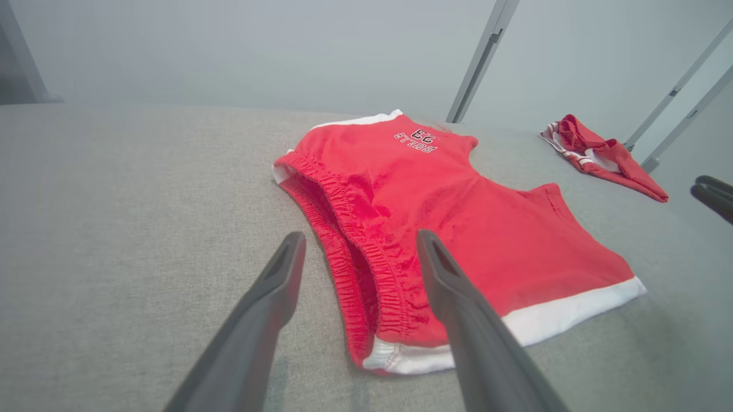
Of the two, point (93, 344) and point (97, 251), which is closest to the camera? Point (93, 344)
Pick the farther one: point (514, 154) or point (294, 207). Point (514, 154)
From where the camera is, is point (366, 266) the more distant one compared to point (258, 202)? No
